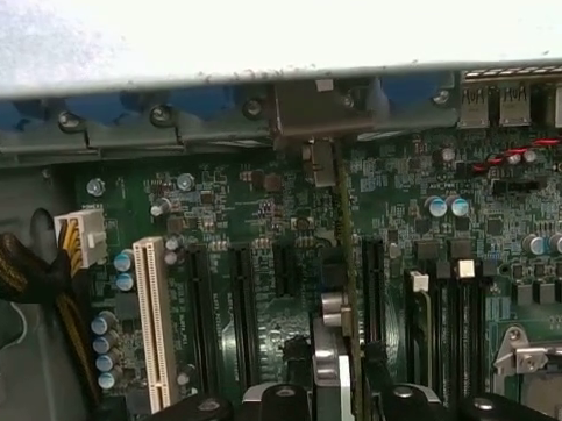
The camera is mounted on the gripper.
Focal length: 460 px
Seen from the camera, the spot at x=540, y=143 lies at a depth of 167 millimeters.
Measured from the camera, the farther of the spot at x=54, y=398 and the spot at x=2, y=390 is the spot at x=54, y=398.
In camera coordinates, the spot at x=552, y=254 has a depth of 207 millimeters.
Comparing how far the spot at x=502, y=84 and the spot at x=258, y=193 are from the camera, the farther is the spot at x=258, y=193.
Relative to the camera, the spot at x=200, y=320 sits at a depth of 219 millimeters.
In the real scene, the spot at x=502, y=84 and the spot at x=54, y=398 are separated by 230 millimeters, point to point.
